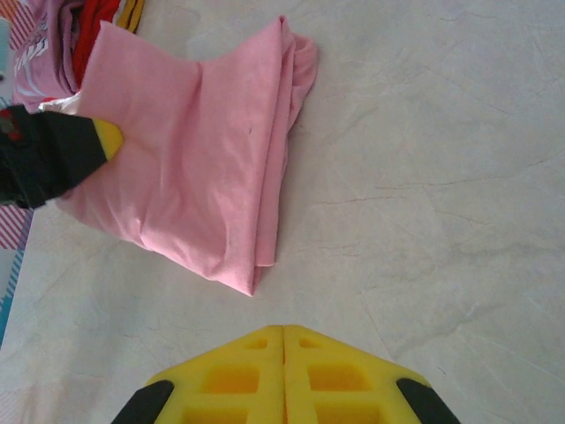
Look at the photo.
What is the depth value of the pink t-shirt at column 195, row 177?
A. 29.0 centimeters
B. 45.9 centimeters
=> A
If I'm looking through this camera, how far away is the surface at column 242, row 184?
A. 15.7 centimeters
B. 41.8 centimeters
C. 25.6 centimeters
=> C
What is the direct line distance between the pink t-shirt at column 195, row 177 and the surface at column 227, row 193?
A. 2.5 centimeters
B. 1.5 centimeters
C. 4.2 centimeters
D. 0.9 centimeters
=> C
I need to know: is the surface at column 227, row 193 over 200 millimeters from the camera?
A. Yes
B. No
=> A
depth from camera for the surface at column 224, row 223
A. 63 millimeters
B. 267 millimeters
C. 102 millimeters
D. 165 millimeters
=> B
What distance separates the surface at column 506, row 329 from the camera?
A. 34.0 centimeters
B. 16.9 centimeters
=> B
